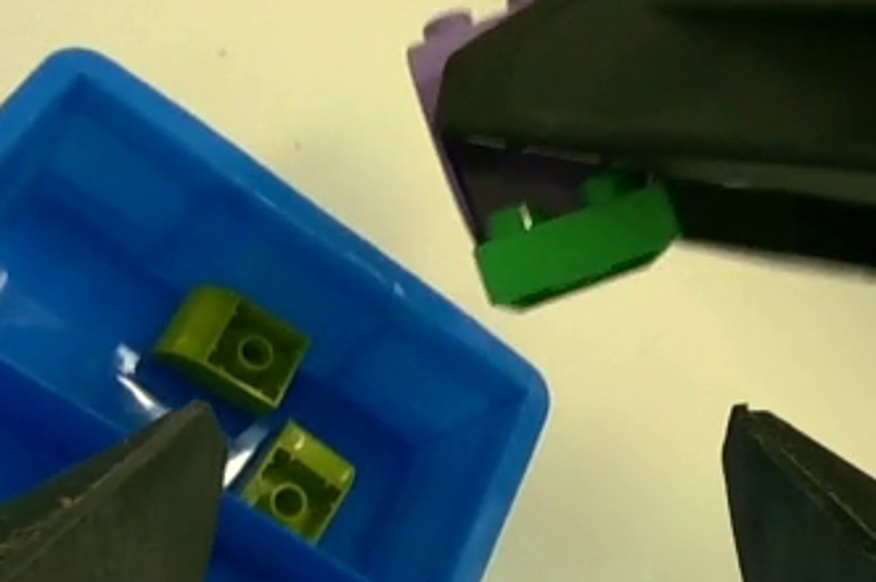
Hit the green brick near [236, 350] sideways toward the nearest side edge of the frame. Which way is that, right or left? Return JSON.
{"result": "left"}
Nudging the green brick near [236, 350] so it sits nearer the image's vertical centre line means moving it which way, left or right? Return JSON.
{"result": "right"}
